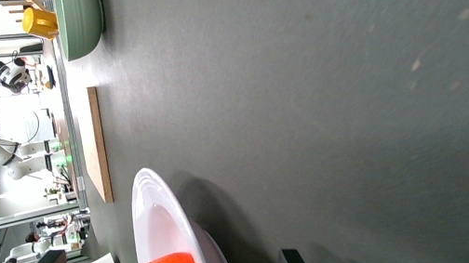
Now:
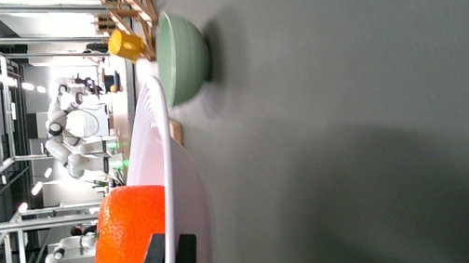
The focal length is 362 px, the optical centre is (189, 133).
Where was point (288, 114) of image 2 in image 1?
[151, 27]
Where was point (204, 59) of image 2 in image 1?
[96, 8]
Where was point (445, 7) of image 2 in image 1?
out of view
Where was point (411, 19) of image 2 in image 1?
out of view
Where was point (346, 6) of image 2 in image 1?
out of view
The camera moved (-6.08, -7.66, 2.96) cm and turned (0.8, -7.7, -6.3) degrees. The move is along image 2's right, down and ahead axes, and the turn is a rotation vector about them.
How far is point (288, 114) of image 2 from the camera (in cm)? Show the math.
Same point in image 1: (151, 27)
Lens distortion: small
Without the rotation = (151, 27) rotated by (-0.8, 7.7, 6.3) degrees = (211, 32)
Disparity in y = 32 - 114 = -82 px
Pixels from centre = 32 - 133 = -101 px
Depth = (focal length · move down - pixels from centre · move ahead) / disparity = (362 · (-7.66) - (-101) · 2.96) / (-82) = (-2772.92 - (-298.96)) / (-82) = -2473.96 / (-82) = 30.2 cm
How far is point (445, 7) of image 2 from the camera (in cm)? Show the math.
Same point in image 1: out of view, so can't triangulate
Estimated depth ≈ 15.8 cm
